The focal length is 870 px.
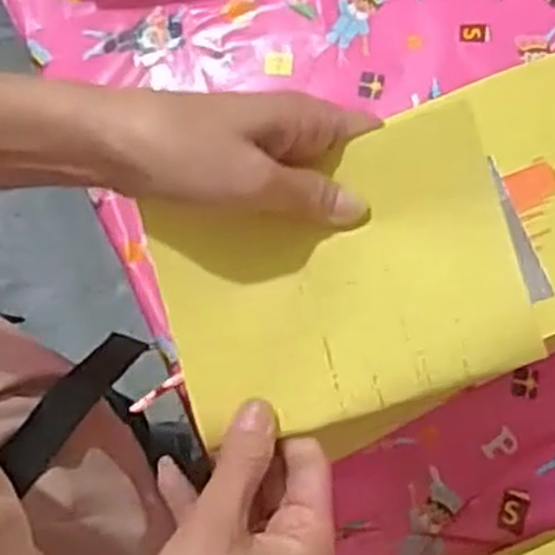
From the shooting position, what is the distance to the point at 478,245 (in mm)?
377

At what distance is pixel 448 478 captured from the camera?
1.918ft

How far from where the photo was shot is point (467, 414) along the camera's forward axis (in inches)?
23.29

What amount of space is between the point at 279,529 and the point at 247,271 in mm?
112

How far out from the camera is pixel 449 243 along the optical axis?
1.249 feet

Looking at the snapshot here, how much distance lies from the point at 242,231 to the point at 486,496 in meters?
0.303

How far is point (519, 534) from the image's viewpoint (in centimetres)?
56.7

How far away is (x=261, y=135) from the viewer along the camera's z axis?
361 mm

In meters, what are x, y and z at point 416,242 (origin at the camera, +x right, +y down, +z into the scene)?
(0.063, -0.016, 0.385)

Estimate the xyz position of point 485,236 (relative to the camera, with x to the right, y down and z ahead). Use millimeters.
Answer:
(92, -18, 377)

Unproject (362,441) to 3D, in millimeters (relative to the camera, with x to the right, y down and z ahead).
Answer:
(59, 113, 598)

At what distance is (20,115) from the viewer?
34.7cm

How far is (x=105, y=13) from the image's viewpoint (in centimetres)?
67.6

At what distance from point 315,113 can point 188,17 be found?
0.344m

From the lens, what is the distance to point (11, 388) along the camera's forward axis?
1.545ft

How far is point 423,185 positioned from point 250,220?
0.079m
